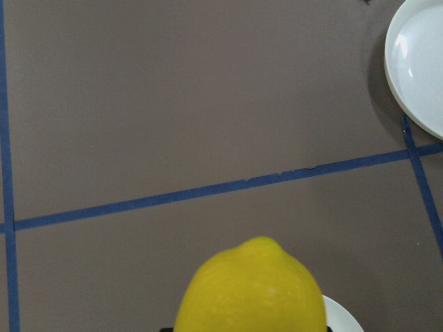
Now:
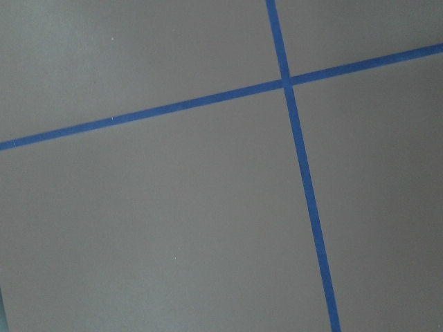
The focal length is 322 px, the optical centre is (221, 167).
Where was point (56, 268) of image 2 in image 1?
out of view
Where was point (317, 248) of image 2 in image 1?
out of view
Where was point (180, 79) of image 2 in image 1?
out of view
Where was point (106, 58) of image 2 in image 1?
out of view
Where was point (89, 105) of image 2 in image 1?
out of view
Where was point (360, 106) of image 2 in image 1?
[87, 259]
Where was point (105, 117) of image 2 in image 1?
out of view
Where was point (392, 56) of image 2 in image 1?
[124, 205]
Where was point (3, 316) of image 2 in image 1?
out of view
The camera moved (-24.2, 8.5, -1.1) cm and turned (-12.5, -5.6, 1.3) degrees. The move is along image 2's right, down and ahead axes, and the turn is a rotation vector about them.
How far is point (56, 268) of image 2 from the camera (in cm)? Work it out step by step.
Match in image 1: out of view, so can't triangulate
Estimated depth ~ 39.2 cm
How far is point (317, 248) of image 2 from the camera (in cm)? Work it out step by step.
Match in image 1: out of view, so can't triangulate
Estimated depth ~ 35.1 cm
